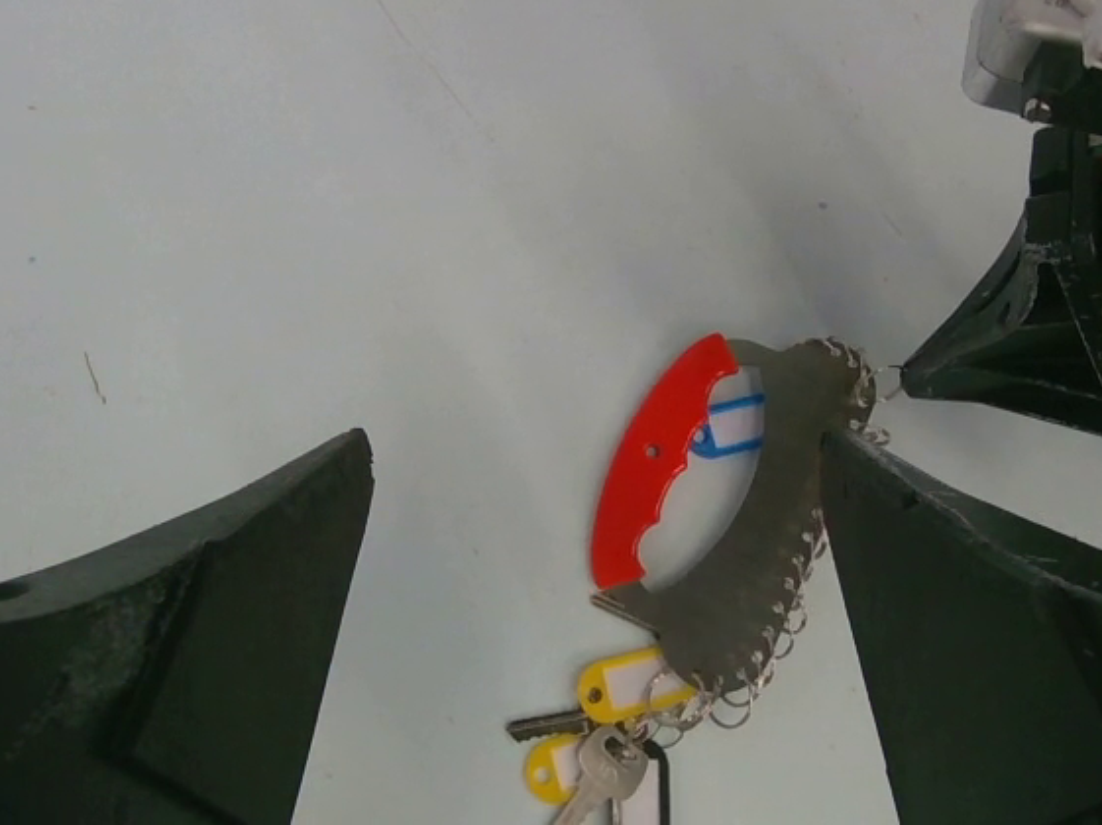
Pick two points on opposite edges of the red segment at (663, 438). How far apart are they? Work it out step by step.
Physical size ≈ 11.9 cm
Edge pixels: (595, 584), (712, 335)
Size in the image = √((712 - 595)² + (584 - 335)²) = 275 px
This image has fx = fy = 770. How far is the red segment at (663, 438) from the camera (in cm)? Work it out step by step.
Depth = focal length × physical size / size in the image = 770 × 11.9 / 275 = 33.3 cm
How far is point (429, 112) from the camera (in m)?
0.380
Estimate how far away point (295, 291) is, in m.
0.344
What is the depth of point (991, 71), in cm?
17.8
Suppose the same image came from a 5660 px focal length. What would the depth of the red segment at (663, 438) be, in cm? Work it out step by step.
Depth = focal length × physical size / size in the image = 5660 × 11.9 / 275 = 244.9 cm
